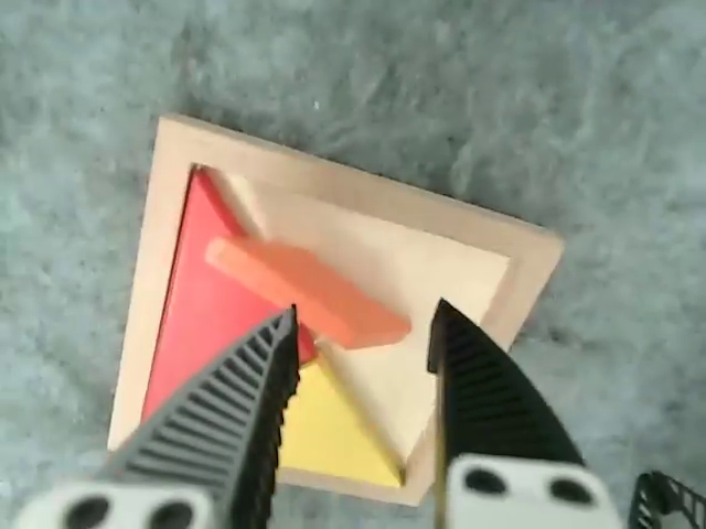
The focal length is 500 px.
The distance between the camera and the point at [64, 155] comes out to 14.3 centimetres.
A straight line from the point at [254, 160] to the point at [519, 105] would be 7.9 centimetres long.
Of the point at [254, 160] and the point at [210, 397], nearest the camera position is the point at [210, 397].
Seen from the camera, the point at [644, 360] lies at a depth of 19.2 centimetres.
From where the picture was taken, the point at [640, 189] is about 16.1 centimetres away.
